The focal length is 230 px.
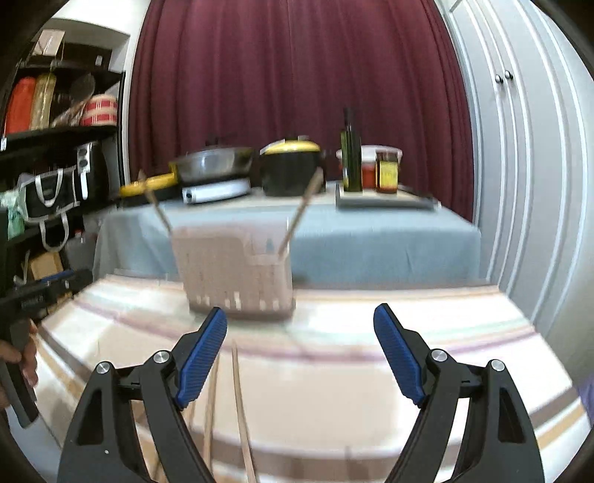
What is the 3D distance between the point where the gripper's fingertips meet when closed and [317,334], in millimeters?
194

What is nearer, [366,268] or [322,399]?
[322,399]

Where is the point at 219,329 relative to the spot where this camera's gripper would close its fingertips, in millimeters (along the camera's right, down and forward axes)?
(-41, 3, -25)

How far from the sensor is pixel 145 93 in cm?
84.0

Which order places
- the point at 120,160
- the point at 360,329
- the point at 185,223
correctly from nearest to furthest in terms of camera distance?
the point at 360,329 < the point at 185,223 < the point at 120,160

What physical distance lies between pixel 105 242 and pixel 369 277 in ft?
3.104

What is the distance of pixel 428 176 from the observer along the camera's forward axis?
86.5 cm

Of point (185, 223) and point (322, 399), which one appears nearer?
point (322, 399)

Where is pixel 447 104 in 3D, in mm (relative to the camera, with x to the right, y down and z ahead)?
(582, -575, 620)

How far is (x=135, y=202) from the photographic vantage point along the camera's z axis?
67.7 cm

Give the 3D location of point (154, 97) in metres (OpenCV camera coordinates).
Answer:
(-0.829, -0.870, 0.872)

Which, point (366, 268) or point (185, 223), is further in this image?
point (185, 223)

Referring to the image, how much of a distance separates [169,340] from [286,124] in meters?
1.013

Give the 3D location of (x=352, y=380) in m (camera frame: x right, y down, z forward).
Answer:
(0.058, 0.146, 0.223)

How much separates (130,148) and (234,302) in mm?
1252

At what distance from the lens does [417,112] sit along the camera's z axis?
30.56 inches

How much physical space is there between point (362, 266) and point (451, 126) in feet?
2.313

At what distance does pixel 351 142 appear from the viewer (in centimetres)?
58.2

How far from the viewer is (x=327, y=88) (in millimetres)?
826

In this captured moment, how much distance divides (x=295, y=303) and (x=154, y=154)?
1221 millimetres

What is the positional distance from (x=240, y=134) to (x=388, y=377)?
1.120 meters

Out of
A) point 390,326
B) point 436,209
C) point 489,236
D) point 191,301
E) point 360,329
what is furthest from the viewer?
point 489,236

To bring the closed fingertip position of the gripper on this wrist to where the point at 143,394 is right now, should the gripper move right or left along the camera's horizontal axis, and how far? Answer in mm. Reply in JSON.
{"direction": "left", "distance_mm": 51}

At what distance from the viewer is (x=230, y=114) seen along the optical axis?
3.133 feet

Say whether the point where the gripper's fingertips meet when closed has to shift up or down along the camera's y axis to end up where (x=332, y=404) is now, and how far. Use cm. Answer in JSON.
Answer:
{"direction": "down", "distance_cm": 12.1}

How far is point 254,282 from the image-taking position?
310 millimetres

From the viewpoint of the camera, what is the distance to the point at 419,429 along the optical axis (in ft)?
0.133
